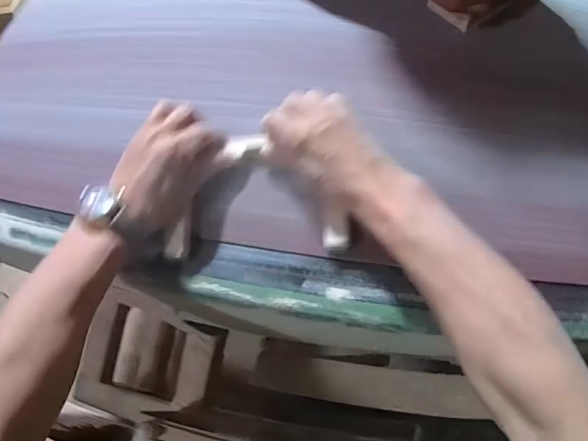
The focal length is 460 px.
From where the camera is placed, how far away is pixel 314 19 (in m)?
0.485

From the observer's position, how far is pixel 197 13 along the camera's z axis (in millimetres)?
503

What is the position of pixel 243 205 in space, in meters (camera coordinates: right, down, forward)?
(-0.046, -0.014, 0.420)

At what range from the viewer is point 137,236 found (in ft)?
1.196

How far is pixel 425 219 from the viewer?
0.312m

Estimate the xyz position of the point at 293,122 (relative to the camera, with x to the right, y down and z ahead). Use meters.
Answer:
(-0.001, -0.079, 0.365)

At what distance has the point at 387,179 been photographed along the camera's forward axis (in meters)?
0.341

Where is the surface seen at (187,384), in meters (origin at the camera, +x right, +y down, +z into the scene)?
(-0.180, 0.274, 0.714)

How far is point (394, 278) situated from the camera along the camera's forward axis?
1.239 ft

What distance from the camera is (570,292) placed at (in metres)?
0.347

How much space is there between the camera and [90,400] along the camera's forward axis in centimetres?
72.1

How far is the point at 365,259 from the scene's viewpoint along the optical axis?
0.383 m
